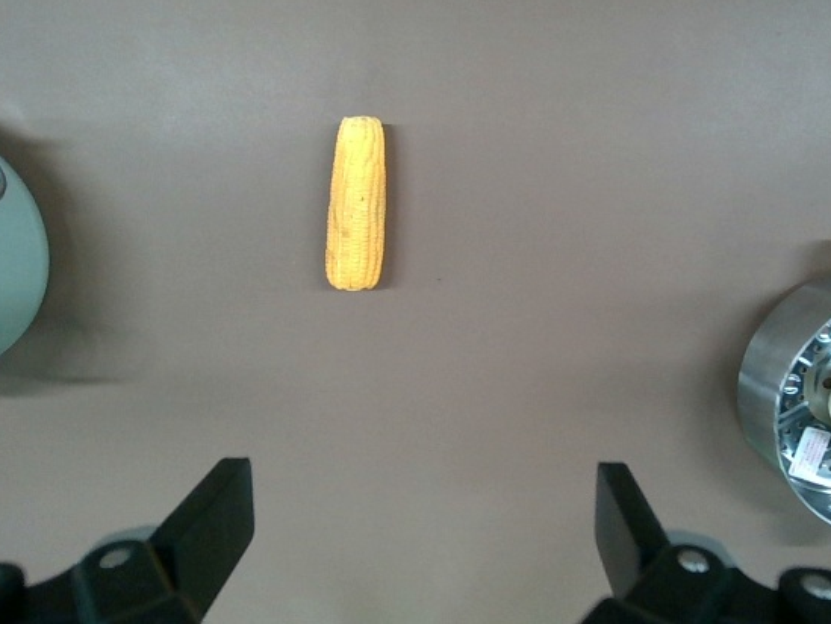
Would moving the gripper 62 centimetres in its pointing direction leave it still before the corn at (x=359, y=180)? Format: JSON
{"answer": false}

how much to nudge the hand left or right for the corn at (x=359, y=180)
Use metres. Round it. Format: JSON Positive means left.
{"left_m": 0.08}

